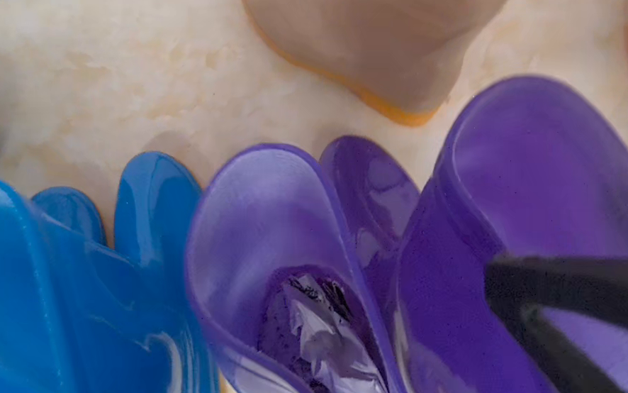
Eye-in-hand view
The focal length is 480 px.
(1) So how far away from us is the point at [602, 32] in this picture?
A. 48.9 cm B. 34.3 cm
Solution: A
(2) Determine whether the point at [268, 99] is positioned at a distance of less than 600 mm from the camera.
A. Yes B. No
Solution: A
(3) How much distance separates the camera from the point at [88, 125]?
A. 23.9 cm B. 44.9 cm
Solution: B
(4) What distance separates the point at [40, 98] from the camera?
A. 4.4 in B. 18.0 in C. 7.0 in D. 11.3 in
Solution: B
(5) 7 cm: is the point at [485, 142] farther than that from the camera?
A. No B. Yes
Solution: B
